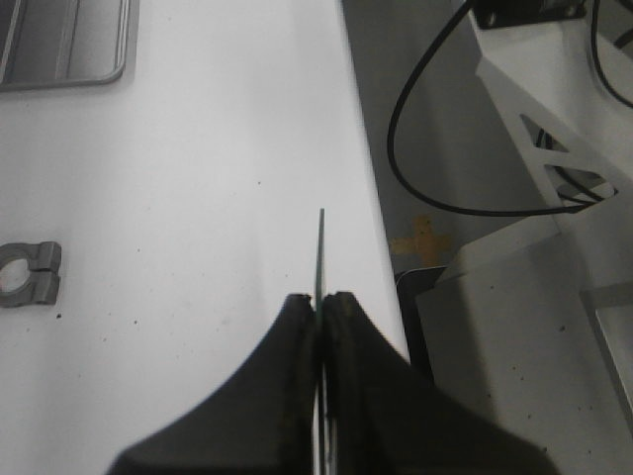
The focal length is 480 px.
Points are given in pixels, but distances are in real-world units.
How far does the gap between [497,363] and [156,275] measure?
0.514m

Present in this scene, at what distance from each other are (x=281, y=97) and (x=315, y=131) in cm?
4.2

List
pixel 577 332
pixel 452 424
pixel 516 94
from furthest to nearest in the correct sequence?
pixel 577 332, pixel 516 94, pixel 452 424

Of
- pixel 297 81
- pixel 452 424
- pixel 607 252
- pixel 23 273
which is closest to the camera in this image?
pixel 452 424

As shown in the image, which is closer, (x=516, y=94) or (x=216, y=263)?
(x=216, y=263)

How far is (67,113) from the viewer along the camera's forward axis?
37.5 centimetres

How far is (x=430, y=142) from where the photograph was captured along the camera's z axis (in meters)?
1.315

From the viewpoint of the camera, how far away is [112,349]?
0.975 ft

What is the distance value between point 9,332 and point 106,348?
0.204 ft

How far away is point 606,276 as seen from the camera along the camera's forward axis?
0.502m

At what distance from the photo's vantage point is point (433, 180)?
1267mm

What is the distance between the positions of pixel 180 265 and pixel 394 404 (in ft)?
0.887

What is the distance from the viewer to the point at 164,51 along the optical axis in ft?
1.324

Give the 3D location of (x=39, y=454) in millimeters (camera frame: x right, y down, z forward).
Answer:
(-155, 133, 272)

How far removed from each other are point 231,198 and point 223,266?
5.1cm

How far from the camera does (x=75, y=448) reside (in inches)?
10.77

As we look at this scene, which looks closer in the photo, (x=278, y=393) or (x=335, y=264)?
(x=278, y=393)

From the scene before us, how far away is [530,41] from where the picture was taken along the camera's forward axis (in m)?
0.414

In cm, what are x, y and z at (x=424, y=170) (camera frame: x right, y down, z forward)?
(28.3, -11.8, 127.9)

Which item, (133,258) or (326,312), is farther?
(133,258)

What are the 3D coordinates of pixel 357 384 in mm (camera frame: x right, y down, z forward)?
(6, 27, 78)

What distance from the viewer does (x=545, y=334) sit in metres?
0.584

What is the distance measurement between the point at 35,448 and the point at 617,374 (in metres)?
0.491
